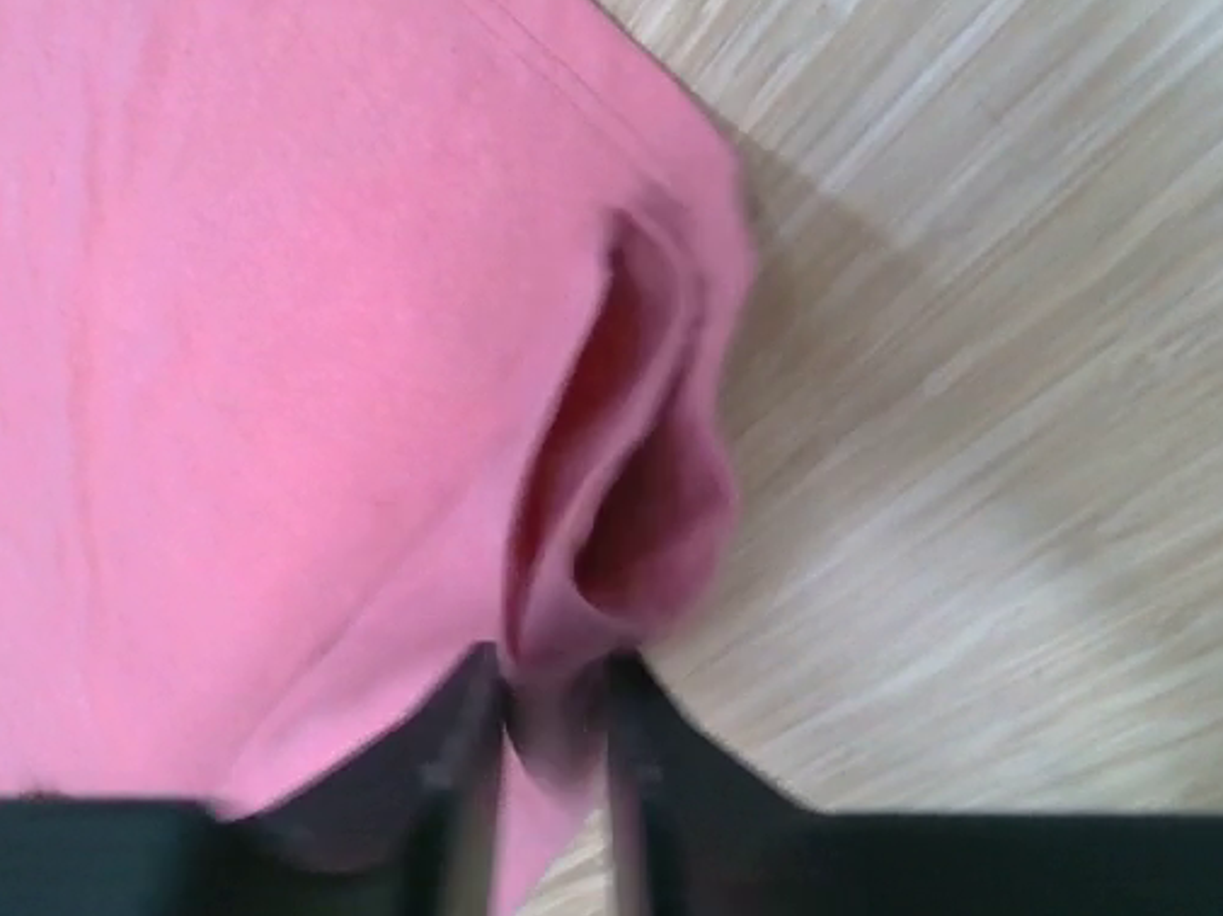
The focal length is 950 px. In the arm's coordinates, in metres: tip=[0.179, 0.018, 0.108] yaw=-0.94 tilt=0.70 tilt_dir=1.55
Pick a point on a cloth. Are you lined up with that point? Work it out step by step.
Cloth: pixel (335, 270)
Going straight down, the gripper lands at: (787, 456)
Offset right in the image ≈ -0.137 m
Offset up in the image ≈ 0.028 m
Image right, in the arm's axes = (cos(yaw), sin(yaw)) = (cos(-0.94), sin(-0.94)) = (0.590, -0.808)
Image up, in the arm's axes = (-sin(yaw), cos(yaw)) = (0.808, 0.590)
Move = offset right × image right + offset up × image up = -0.137 × (0.590, -0.808) + 0.028 × (0.808, 0.590) = (-0.058, 0.127) m
New position = tip + move = (0.179, 0.018) + (-0.058, 0.127) = (0.121, 0.145) m
Length of the move = √((-0.058)² + 0.127²) = 0.140 m
Lined up (within 0.02 m)? 0.140 ≥ 0.02, so no
